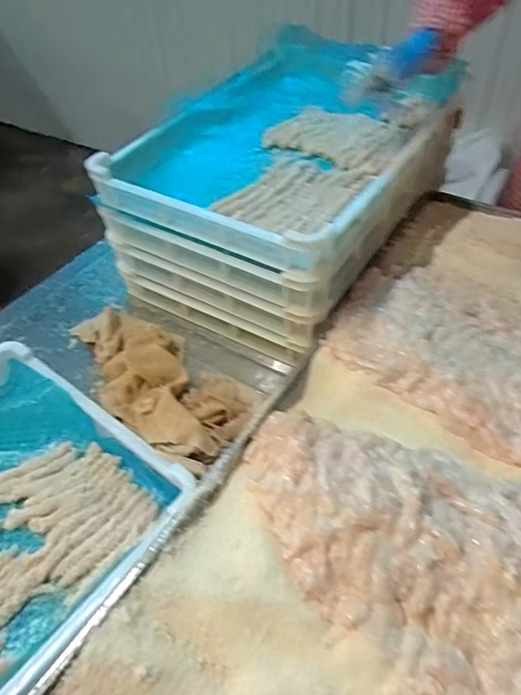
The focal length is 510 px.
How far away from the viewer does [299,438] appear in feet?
1.847

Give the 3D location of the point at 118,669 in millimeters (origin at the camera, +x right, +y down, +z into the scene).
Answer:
(-125, 284, 450)

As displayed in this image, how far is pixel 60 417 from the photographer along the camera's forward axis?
2.303ft

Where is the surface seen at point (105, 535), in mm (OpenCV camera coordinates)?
(-178, 215, 584)

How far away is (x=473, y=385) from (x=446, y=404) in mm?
40

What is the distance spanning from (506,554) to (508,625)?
2.35 inches

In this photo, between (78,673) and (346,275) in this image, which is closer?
(78,673)

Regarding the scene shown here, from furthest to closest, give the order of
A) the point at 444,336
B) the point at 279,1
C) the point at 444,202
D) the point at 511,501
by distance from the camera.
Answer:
the point at 279,1 > the point at 444,202 > the point at 444,336 > the point at 511,501

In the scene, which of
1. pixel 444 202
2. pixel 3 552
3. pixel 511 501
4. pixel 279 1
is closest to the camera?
pixel 511 501

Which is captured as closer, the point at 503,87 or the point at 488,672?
the point at 488,672

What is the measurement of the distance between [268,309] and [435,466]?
0.994ft

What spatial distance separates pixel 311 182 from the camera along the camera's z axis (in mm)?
766

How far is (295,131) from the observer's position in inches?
34.03

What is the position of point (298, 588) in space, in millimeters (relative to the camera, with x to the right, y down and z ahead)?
(36, 229, 484)

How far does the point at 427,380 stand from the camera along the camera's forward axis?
0.626 metres

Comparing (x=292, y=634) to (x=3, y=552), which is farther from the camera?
(x=3, y=552)

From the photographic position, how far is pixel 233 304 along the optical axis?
77.4 centimetres

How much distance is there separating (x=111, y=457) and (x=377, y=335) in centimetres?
38.2

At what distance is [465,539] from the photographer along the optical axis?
0.500m

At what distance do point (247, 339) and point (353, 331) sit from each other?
19.0 cm

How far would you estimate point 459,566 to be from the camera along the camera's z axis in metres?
0.479

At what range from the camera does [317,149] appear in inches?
32.71

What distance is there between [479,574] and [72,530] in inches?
17.18
